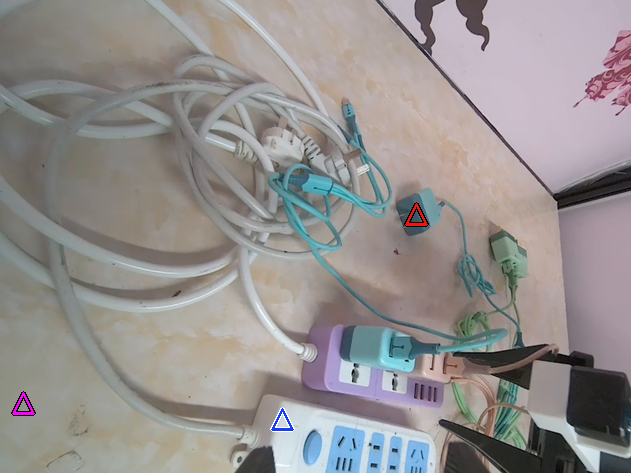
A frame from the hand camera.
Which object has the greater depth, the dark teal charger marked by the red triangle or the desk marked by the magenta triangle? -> The dark teal charger
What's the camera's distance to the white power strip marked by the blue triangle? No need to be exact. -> 23 cm
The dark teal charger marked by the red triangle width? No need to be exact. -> 4 cm
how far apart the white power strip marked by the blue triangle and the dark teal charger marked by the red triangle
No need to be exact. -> 24 cm
